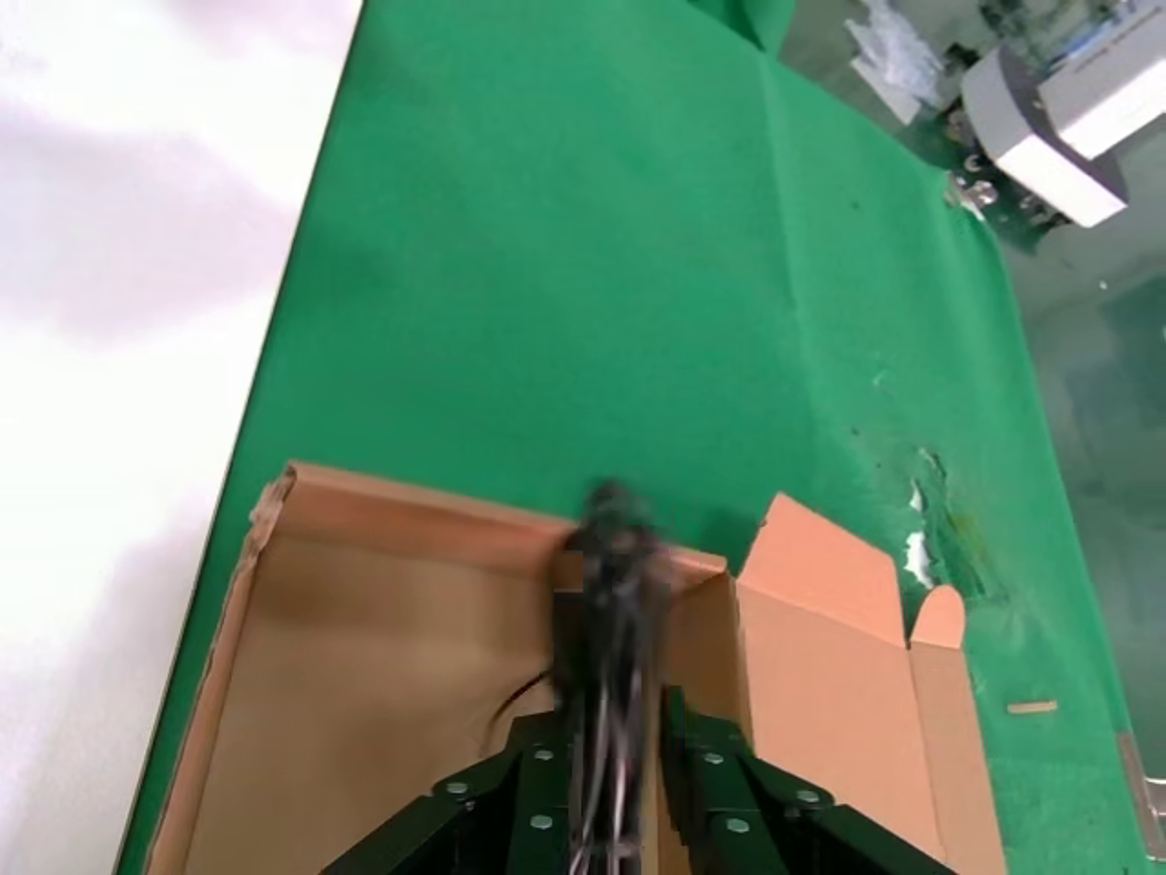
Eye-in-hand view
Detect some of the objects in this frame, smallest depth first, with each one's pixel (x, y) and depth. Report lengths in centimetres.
- open cardboard box: [372, 631], 26.2 cm
- white board: [157, 157], 28.6 cm
- clear plastic bag: [888, 42], 263.5 cm

